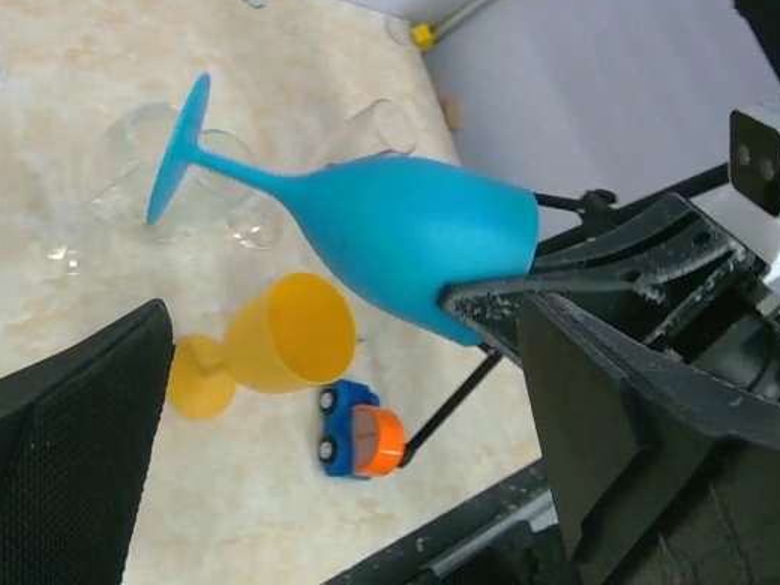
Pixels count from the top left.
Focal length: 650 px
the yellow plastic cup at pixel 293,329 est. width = 10.2 centimetres
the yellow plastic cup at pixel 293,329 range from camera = 46.5 centimetres
